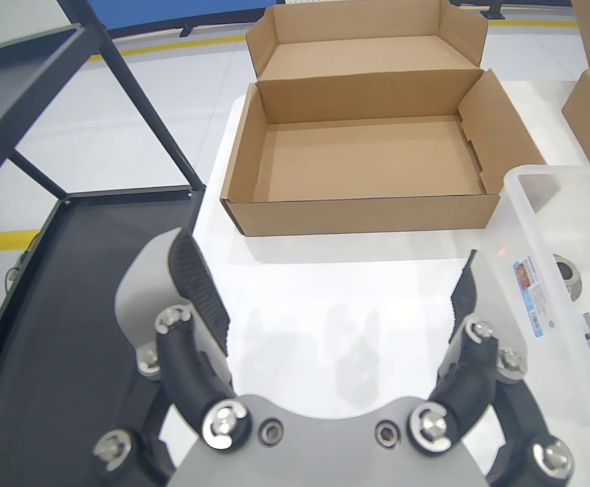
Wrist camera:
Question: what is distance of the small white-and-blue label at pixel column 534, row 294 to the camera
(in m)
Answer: 0.192

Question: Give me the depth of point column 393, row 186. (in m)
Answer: 0.343

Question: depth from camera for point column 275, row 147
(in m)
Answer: 0.402

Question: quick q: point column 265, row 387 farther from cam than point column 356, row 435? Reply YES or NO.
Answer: YES

